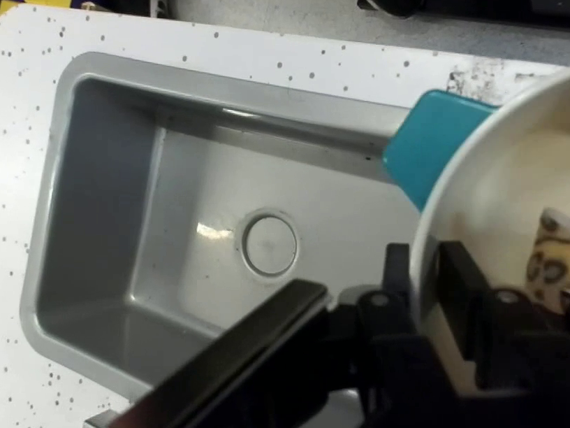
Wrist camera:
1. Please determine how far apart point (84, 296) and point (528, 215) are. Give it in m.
It's about 0.308 m.
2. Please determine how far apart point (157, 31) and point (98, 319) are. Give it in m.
It's about 0.198 m.
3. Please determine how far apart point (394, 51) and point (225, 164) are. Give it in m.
It's about 0.172 m.
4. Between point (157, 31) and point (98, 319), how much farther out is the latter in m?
By about 0.066 m.
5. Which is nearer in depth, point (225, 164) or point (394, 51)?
That's point (394, 51).
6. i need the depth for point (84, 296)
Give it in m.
Looks like 0.374 m.
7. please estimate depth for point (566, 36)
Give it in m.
Close to 0.707 m.
